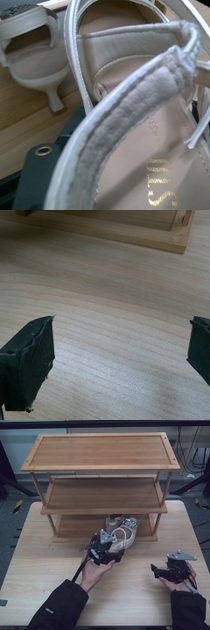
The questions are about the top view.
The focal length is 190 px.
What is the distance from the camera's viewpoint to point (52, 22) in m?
0.21

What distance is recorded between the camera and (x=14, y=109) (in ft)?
0.78

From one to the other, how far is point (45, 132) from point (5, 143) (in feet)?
0.13

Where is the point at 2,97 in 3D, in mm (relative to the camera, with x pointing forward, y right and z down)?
(247, -125, -9)

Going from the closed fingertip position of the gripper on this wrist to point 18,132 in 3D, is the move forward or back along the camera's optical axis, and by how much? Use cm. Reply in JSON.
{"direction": "forward", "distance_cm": 10.3}

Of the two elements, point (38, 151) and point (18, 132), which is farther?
point (18, 132)

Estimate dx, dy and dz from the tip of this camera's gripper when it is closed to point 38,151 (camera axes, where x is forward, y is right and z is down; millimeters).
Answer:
(-43, -45, 8)

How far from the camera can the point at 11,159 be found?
205 mm

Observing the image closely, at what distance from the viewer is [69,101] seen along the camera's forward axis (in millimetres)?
237

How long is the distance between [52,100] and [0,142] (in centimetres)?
6.9

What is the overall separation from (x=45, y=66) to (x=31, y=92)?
0.09 m

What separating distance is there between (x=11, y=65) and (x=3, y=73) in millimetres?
99

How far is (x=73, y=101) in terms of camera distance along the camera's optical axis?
237mm

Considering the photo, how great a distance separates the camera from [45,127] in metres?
0.22

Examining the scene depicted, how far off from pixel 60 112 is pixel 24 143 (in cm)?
5.1

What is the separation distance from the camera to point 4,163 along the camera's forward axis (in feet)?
0.67

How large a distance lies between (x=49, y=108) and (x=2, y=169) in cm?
7.8

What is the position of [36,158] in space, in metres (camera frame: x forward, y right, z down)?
(0.065, -0.022, 0.017)

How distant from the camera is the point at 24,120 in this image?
22.4 cm

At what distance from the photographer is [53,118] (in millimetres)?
226

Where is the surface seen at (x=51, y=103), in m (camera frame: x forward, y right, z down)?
(0.213, -0.056, -0.001)
